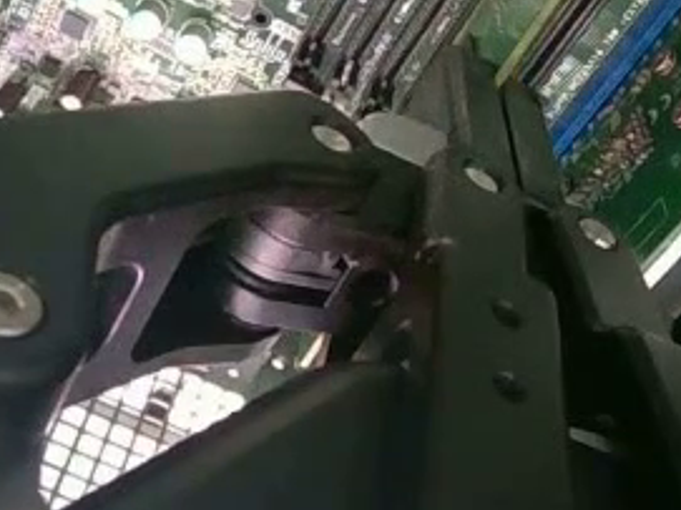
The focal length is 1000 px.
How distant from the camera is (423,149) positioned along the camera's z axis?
141mm

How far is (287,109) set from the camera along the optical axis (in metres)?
0.12

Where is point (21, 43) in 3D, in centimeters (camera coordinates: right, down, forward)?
(-8.3, -5.5, 26.0)

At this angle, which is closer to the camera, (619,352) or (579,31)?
(619,352)

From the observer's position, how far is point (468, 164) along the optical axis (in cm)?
13.4

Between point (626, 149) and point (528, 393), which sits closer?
point (528, 393)

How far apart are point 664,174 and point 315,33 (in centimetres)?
9.5

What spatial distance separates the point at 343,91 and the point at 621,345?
150mm

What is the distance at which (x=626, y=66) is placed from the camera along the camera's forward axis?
234 mm

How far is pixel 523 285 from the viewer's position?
0.341 feet

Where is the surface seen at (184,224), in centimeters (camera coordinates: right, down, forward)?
(-1.5, -0.3, 10.0)

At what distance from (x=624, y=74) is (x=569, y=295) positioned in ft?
0.43

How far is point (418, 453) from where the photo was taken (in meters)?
0.08

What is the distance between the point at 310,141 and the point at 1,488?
0.06 meters

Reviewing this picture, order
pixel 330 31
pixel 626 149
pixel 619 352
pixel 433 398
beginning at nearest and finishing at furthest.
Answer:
pixel 433 398 → pixel 619 352 → pixel 626 149 → pixel 330 31

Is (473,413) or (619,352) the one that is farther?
(619,352)

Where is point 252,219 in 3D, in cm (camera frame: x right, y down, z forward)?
(-1.0, -0.4, 11.5)

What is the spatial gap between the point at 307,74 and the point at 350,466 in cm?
17.4

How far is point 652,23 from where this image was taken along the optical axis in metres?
0.23

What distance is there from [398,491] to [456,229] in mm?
43

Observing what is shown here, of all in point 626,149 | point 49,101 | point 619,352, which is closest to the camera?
point 619,352

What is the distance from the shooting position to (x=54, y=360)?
74 mm

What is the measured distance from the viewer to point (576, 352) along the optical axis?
0.367ft
